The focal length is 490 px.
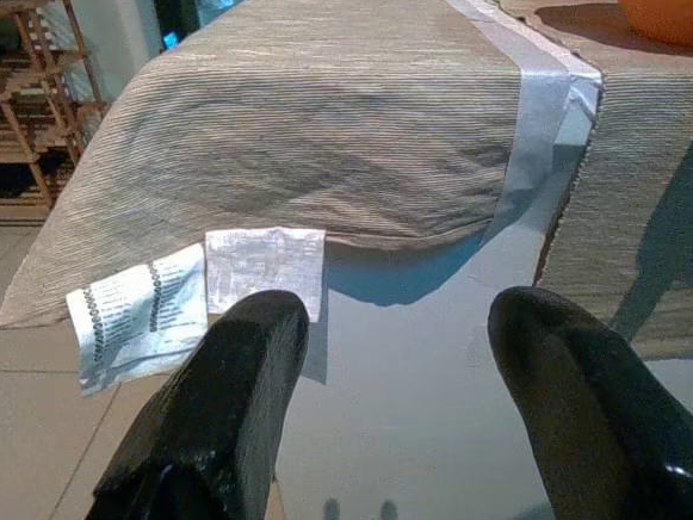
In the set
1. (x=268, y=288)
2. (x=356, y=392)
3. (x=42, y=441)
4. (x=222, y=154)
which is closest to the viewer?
(x=222, y=154)

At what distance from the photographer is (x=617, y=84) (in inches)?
8.52

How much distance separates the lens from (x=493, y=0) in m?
0.384

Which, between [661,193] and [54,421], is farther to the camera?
[54,421]

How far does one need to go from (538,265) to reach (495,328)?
211 mm

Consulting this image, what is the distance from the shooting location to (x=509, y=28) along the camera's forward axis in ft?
0.961

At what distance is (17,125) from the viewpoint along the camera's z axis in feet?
3.763

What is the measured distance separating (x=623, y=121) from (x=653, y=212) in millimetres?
62

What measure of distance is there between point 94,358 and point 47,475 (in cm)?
75.6

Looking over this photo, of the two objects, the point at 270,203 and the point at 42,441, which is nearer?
the point at 270,203

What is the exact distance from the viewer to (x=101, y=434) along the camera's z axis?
0.861 metres

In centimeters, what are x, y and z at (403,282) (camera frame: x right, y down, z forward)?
(3.7, 1.5, 31.4)

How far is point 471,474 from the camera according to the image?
47.3 centimetres

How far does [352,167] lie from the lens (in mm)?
237

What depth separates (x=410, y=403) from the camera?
0.402 meters

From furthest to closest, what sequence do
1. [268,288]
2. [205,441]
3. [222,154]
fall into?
[268,288] → [222,154] → [205,441]

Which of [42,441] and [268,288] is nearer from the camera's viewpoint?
[268,288]

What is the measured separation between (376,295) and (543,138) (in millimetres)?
145

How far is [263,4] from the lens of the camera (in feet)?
1.190

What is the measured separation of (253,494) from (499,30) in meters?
0.293

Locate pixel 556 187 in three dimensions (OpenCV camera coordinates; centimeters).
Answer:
(11.1, -3.8, 25.2)

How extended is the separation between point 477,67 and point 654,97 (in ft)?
0.276

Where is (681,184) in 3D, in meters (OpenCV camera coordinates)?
(0.175, -0.039, 0.245)
